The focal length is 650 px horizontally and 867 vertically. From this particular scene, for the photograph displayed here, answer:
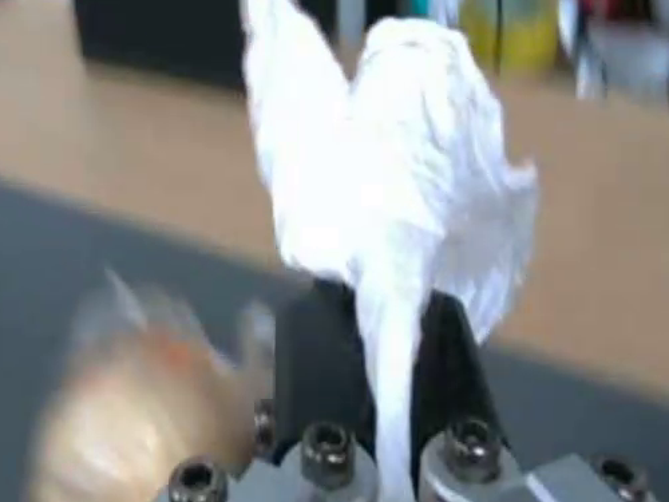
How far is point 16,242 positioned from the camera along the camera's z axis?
0.398m

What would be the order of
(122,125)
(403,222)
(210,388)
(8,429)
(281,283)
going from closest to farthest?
(403,222) < (210,388) < (8,429) < (281,283) < (122,125)

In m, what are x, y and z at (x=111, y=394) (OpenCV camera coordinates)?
(-0.082, 0.039, 0.233)

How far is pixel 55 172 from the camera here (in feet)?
1.497

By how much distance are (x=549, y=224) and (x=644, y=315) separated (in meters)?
0.075

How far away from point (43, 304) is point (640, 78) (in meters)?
1.562

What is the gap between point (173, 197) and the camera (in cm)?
43.1

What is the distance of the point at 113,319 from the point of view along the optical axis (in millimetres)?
348

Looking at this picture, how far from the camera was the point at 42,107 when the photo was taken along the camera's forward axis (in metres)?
0.526

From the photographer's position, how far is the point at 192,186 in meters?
0.441

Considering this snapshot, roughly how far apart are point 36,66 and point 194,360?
419 millimetres

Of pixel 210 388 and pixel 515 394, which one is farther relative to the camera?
pixel 515 394

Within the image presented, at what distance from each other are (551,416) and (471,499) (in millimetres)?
223

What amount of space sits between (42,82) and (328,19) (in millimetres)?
252

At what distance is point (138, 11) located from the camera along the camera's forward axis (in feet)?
1.721

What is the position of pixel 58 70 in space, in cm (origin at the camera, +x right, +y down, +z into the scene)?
(-24.8, -12.1, 57.4)

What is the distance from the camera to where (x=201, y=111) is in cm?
51.5

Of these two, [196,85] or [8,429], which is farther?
[196,85]

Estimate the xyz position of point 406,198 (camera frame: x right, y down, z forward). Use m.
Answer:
(0.013, -0.007, 0.125)

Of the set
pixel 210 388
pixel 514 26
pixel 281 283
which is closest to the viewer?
pixel 210 388

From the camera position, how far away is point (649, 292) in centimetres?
35.9

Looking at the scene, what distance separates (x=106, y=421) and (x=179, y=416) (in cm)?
2.7

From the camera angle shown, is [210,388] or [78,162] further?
[78,162]
